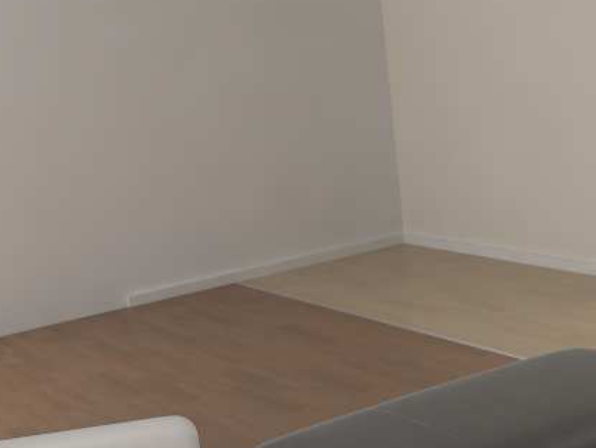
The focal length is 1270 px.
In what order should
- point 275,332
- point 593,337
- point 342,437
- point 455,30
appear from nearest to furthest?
1. point 342,437
2. point 593,337
3. point 275,332
4. point 455,30

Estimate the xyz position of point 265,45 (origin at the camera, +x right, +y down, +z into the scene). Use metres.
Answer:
(-0.19, -1.03, 7.36)

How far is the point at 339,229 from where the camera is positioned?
25.4ft

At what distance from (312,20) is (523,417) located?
4.42m

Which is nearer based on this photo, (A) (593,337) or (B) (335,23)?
(A) (593,337)

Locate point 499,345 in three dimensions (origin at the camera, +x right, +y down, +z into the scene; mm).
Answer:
(874, 526, 5448)

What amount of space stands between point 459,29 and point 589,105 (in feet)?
3.56

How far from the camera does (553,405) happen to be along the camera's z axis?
3.54 metres

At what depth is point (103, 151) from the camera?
22.7 ft

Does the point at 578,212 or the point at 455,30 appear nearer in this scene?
the point at 578,212

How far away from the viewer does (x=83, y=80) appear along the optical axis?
22.4ft

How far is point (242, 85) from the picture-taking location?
24.0ft

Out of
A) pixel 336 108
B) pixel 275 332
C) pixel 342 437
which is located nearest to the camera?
pixel 342 437

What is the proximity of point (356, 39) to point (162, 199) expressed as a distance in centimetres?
159

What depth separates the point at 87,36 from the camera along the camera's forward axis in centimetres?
681

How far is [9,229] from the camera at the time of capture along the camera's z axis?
6678 millimetres

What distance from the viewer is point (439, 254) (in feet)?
24.6

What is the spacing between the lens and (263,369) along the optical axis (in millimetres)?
5501

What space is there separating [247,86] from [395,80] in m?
0.99

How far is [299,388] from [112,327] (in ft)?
5.75

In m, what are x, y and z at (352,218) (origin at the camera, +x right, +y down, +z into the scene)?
(0.34, -0.03, 7.78)

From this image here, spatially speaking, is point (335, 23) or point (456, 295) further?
point (335, 23)

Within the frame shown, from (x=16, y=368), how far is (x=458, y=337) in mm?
2079
